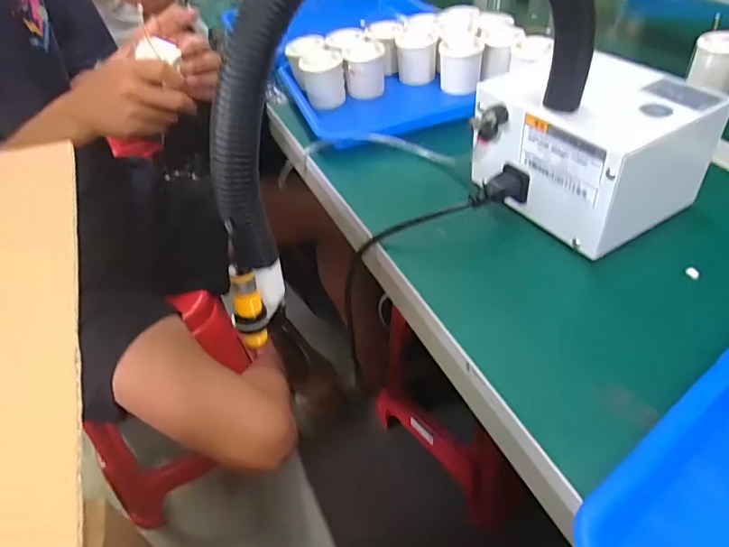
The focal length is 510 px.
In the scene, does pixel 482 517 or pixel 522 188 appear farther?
pixel 482 517

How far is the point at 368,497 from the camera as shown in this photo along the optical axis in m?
1.135

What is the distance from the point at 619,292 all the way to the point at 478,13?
0.498 meters

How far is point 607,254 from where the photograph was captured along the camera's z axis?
16.99 inches

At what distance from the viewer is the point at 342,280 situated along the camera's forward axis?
1083 millimetres

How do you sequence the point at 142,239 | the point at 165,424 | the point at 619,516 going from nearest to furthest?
the point at 619,516 < the point at 165,424 < the point at 142,239

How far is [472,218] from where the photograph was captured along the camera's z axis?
0.493 metres

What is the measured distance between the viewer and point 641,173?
0.377 metres

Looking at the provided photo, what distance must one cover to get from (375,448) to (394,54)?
2.703ft

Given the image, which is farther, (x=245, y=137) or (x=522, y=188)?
(x=522, y=188)

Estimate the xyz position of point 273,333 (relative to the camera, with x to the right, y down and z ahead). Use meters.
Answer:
(-0.206, 0.136, 1.152)

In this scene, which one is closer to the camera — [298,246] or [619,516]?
[619,516]

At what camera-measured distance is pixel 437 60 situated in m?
0.683

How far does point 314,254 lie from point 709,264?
746 mm

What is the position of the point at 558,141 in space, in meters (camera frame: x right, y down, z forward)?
(0.153, -0.104, 0.401)

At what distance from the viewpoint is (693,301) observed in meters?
0.394

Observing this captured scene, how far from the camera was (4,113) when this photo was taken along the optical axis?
64.7cm

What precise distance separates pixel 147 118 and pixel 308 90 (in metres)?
0.208

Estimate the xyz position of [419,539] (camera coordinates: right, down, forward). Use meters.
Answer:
(0.114, 0.547, 1.045)

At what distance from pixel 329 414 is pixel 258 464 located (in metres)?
0.513

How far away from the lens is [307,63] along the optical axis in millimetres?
653

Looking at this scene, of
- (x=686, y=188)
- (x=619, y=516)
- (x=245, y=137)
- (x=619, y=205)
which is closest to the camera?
(x=619, y=516)

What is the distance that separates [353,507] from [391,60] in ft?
3.082
